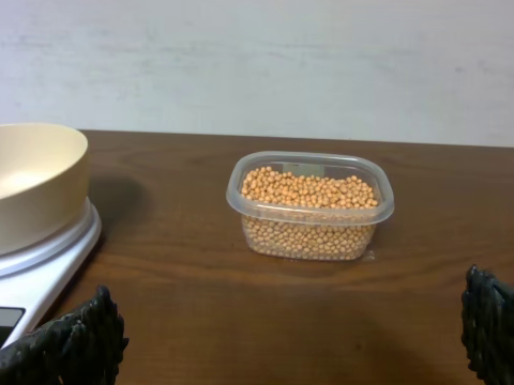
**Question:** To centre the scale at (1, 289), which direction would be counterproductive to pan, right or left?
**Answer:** right

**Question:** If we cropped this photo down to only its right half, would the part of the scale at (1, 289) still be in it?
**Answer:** no

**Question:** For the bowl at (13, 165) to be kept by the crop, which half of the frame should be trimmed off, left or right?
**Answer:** right

